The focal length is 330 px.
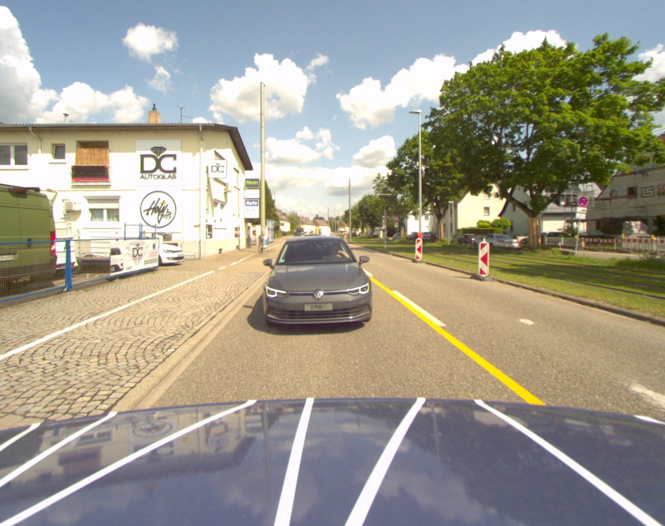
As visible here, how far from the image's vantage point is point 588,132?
18440 millimetres

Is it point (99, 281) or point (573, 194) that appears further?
point (573, 194)

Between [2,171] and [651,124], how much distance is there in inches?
1445

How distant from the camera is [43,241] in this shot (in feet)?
25.5

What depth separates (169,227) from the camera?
17.2 metres

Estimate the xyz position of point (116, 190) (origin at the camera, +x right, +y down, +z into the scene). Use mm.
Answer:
(-11794, -3906, 16791)

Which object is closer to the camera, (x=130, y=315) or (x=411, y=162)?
(x=130, y=315)

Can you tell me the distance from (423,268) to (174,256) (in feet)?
35.9

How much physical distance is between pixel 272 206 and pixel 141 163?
55.2 meters

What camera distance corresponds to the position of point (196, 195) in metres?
17.2

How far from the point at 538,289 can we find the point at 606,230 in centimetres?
2922

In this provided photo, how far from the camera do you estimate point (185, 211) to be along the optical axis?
17206 millimetres

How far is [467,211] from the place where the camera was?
200 ft

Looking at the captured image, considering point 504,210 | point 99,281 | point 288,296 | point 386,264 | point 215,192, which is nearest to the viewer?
point 288,296

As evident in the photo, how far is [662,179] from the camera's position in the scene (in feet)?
94.7

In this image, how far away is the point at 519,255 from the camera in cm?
2225

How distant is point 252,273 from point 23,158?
19269 millimetres

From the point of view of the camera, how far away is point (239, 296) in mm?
8485

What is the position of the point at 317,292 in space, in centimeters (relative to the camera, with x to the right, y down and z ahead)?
(-25, 42, 492)

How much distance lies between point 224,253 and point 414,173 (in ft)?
85.1

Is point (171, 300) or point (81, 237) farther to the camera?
point (81, 237)

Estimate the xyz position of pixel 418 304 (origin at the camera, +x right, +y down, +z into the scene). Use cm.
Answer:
(185, 87, 746)

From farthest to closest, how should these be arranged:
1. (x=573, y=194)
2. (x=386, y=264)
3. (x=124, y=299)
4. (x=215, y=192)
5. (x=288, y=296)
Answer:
(x=573, y=194)
(x=215, y=192)
(x=386, y=264)
(x=124, y=299)
(x=288, y=296)
